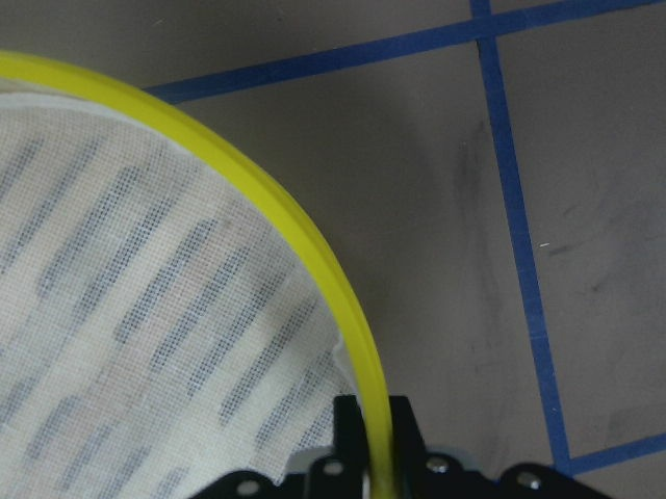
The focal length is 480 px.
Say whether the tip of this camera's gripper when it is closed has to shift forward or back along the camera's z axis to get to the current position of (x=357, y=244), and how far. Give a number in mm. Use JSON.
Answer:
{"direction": "forward", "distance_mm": 83}

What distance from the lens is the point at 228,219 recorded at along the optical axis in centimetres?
15.6

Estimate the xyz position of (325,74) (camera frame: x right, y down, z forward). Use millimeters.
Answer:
(-7, -84, 234)

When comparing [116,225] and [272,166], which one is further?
[272,166]

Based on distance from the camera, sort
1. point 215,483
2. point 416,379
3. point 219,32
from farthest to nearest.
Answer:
point 416,379 > point 219,32 > point 215,483

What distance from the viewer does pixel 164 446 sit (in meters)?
0.164

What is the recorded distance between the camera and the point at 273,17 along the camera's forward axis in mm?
229

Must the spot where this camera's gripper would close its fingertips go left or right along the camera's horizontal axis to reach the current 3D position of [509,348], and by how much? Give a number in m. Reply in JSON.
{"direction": "right", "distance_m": 0.079}

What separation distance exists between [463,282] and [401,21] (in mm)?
134

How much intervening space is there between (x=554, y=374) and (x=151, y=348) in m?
0.205

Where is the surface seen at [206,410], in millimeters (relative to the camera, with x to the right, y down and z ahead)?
(-45, 56, 163)

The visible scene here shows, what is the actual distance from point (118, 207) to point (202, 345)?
5.3 cm

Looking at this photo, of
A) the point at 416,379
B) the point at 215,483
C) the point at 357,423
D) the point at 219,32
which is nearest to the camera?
the point at 215,483

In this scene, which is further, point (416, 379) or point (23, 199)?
point (416, 379)

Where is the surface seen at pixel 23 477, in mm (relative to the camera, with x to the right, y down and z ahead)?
(-104, 76, 157)

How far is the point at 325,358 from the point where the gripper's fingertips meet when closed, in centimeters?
2.7

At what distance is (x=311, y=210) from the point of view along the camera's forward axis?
0.783 ft

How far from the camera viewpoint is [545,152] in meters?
0.246

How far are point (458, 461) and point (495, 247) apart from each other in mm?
151

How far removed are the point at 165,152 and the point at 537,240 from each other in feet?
0.616

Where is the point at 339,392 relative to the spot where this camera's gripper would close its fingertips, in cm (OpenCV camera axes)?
(-1.1, -1.1, 0.2)

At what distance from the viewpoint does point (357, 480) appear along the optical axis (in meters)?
0.108

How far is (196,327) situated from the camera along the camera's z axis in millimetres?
161

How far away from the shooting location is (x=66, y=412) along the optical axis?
6.25 inches

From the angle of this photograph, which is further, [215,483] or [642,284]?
[642,284]

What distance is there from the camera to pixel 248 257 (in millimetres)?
159

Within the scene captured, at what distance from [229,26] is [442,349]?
192mm
